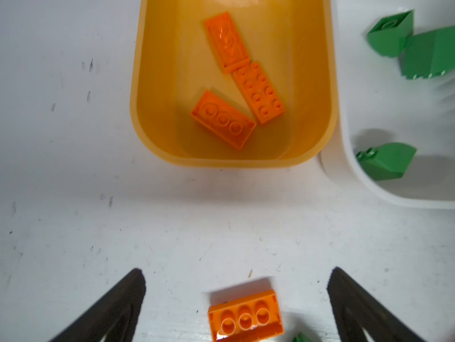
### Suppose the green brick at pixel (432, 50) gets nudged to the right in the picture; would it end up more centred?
no

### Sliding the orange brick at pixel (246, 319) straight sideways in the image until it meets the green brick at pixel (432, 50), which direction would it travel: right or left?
right

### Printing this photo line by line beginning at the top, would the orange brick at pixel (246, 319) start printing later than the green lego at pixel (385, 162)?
yes

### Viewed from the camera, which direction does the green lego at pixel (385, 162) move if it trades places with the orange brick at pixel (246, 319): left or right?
left

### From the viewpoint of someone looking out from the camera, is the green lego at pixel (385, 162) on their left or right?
right

